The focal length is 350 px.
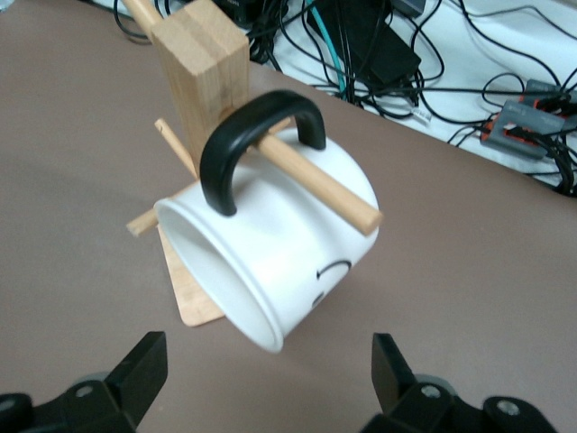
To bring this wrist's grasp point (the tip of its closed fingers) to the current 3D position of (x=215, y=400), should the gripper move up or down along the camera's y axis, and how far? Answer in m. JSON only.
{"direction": "down", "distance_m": 0.142}

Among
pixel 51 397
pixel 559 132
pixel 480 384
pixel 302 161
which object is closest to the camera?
pixel 302 161

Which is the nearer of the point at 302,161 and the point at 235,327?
the point at 302,161

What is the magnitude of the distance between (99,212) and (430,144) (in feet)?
1.54

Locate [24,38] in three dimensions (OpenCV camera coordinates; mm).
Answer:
(-379, -259, 495)

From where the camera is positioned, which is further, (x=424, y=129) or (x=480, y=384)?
(x=424, y=129)

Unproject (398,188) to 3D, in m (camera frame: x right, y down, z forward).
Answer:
(0.153, -0.045, 0.495)

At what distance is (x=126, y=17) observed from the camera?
1.713ft

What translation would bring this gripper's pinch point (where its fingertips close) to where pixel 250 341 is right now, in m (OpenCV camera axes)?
(-0.039, 0.082, 0.251)

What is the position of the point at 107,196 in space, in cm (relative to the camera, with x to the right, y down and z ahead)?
(-23.5, -3.1, 44.5)

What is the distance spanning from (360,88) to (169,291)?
39.6cm

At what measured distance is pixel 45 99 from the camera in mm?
473

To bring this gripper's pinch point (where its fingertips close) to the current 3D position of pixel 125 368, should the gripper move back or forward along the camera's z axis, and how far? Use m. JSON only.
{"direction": "back", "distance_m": 0.045}

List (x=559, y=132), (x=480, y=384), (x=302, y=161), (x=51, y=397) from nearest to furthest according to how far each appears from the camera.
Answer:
(x=302, y=161) → (x=51, y=397) → (x=480, y=384) → (x=559, y=132)

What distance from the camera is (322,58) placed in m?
0.55

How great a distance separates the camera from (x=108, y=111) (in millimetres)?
478

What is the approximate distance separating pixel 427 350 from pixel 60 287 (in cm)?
45.2

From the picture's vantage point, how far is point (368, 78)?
1.734ft

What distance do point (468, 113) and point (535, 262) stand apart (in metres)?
0.25

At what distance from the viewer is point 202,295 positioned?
1.369ft

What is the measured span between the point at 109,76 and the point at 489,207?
57.7 centimetres

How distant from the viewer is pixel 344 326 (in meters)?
0.43

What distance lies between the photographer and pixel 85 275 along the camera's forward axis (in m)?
0.41

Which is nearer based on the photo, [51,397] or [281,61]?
[51,397]

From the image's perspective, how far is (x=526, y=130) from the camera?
51.1 cm

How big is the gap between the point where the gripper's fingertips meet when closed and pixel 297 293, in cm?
3.5

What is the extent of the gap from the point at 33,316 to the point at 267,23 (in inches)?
19.51
